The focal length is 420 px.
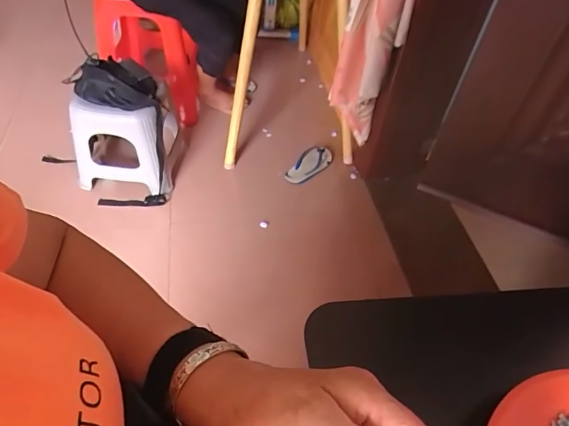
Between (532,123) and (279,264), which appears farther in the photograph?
(279,264)

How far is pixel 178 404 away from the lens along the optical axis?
0.758 feet

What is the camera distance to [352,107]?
4.613 feet

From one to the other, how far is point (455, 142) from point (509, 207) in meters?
0.294

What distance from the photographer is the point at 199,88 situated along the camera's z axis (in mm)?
1729

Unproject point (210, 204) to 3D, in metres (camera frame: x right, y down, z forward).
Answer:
(-0.274, -0.030, 1.547)

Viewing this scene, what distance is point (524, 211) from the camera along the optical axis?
140.9 cm

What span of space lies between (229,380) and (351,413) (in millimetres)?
66

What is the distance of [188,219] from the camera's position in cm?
152.4

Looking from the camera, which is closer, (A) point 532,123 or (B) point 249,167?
(A) point 532,123

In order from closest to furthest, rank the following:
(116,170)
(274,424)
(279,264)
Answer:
(274,424), (116,170), (279,264)

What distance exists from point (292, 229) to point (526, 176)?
2.573 ft

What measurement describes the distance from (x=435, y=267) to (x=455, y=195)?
1.008 feet

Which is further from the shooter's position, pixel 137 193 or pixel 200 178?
pixel 200 178

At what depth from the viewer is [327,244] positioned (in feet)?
4.907

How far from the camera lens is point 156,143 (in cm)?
132.3

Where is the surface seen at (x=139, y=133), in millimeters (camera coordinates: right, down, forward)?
(-438, -240, 1272)

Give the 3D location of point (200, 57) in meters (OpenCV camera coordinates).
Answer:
(-0.278, -0.517, 1.395)

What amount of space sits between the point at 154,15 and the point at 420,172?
1072 millimetres

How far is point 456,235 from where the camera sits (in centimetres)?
157.7

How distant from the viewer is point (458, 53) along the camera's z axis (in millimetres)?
1273

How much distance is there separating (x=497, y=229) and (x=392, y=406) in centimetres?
145.8

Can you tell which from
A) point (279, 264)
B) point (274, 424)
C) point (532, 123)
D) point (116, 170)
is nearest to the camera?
point (274, 424)
